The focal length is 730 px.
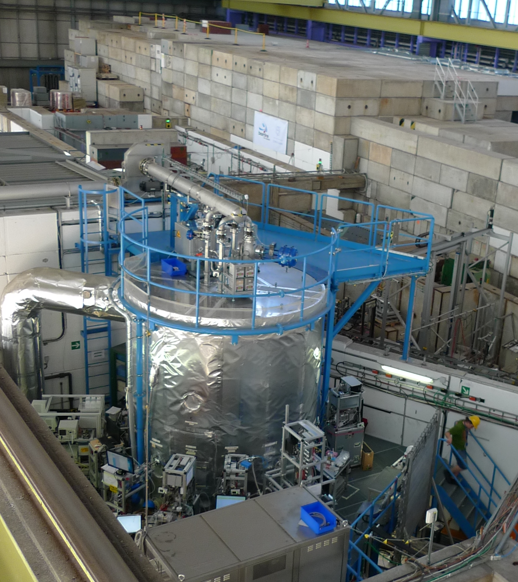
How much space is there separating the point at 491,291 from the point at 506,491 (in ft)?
34.8

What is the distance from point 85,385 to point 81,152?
23.4 feet

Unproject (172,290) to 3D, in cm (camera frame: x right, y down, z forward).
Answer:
(-133, -1, 1122)

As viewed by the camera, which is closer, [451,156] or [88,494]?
[88,494]

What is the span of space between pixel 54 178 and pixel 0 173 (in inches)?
54.2

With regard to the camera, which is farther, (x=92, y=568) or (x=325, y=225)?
(x=325, y=225)

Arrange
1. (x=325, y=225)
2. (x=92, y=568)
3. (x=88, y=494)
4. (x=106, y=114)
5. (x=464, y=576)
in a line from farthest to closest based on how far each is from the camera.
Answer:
(x=106, y=114), (x=325, y=225), (x=464, y=576), (x=88, y=494), (x=92, y=568)

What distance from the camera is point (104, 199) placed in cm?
1335

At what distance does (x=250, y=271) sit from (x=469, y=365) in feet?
21.4

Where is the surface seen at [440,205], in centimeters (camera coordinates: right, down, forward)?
(529, -251, 2136)

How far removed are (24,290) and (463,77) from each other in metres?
20.6

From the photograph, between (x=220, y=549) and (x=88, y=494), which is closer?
(x=88, y=494)

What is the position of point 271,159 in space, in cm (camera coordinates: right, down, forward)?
(45, -482, 2675)

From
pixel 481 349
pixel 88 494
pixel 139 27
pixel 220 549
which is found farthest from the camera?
pixel 139 27

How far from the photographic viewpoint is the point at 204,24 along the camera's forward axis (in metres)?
42.7

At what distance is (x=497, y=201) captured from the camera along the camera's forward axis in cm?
1944

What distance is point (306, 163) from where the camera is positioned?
2612cm

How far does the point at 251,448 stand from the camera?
11.1 metres

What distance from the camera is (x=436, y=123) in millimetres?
23766

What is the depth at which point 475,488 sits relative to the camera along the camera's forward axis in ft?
43.0

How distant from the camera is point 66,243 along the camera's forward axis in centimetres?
1361

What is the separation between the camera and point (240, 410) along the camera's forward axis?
430 inches

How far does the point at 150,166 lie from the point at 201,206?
1.79 m
